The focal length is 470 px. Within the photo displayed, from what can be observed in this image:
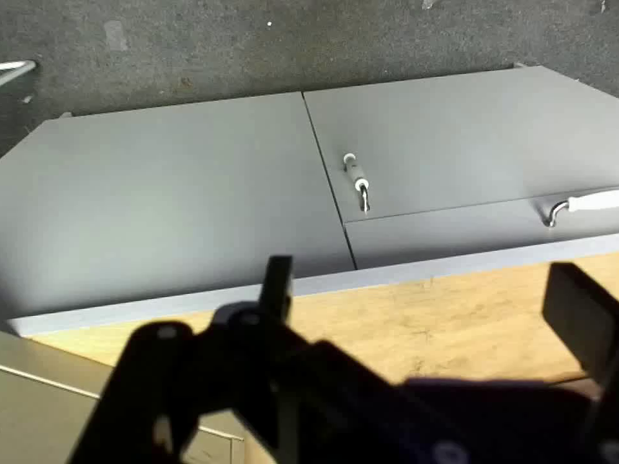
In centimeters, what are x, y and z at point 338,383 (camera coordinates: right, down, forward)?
(0.5, 2.8, 8.6)

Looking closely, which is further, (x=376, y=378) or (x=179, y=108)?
(x=179, y=108)

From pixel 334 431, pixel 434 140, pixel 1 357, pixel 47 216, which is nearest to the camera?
pixel 334 431

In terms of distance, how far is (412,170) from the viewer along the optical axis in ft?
2.557

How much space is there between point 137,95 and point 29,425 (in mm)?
1069

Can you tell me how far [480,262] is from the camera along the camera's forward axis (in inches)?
19.90

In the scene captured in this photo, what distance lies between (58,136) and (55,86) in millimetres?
302

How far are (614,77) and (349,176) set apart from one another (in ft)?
3.868

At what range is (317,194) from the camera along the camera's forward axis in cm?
72.8

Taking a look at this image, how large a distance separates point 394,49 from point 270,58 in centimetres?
35.1

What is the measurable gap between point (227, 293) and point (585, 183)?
55.4cm

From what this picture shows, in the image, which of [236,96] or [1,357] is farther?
[236,96]

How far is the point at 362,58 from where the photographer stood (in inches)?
52.11

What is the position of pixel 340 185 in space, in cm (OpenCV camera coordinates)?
(4.9, -7.5, 75.3)

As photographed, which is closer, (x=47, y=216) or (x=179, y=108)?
(x=47, y=216)

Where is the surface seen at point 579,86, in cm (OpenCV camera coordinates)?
(65.5, -35.5, 113.6)

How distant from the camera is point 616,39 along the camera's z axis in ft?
4.586

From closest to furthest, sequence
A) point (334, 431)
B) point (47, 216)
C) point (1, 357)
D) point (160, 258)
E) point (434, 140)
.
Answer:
point (334, 431)
point (1, 357)
point (160, 258)
point (47, 216)
point (434, 140)

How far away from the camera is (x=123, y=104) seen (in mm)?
1311

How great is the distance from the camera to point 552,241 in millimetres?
569

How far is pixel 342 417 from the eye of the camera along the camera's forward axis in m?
0.080

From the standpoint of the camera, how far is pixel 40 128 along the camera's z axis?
3.649 ft

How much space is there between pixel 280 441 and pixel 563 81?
4.353 ft
